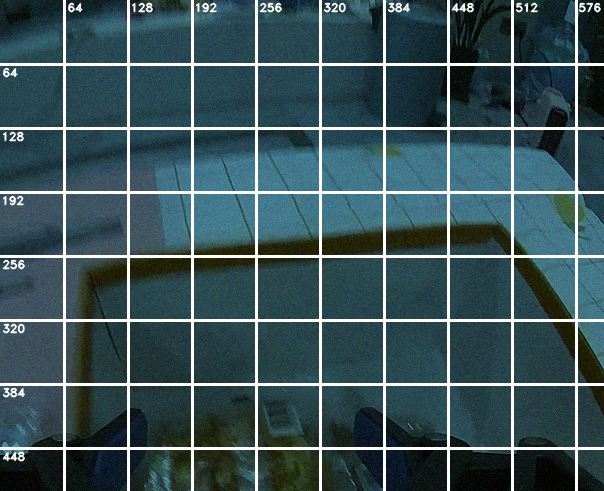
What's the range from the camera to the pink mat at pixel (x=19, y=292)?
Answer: 28.9 cm
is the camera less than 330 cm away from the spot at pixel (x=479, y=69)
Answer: yes
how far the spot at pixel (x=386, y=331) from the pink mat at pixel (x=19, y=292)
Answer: 26.2 cm
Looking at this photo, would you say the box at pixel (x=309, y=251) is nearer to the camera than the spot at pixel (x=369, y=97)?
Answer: yes
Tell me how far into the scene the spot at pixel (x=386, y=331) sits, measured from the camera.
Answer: 25.5 cm
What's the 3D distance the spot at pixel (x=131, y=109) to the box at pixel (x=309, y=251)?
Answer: 129.6 cm
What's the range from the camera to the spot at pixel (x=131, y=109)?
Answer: 129.8 cm
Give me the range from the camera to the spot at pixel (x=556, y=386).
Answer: 18.6 cm
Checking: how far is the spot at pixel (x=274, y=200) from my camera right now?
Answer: 39.3 cm
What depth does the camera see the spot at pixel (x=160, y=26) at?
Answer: 117.2 cm
